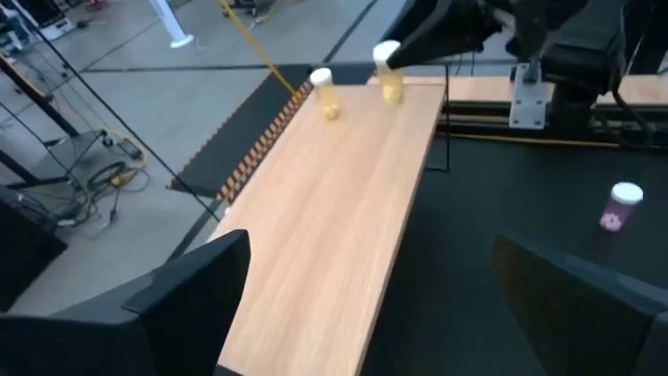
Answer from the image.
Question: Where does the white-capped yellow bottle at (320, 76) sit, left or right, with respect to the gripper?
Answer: That's left.

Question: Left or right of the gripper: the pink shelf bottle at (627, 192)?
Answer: Pretty sure it's right.

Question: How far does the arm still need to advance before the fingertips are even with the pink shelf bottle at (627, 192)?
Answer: About 25.2 cm along the axis.

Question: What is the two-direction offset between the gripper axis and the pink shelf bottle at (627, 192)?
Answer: You'd move 31.1 cm right and 7.2 cm down.

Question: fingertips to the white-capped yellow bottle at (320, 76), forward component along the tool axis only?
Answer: Something like 33.9 cm.

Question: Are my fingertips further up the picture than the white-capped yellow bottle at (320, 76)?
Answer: No.

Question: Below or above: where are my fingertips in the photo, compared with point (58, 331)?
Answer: The fingertips appear above point (58, 331) in the photo.

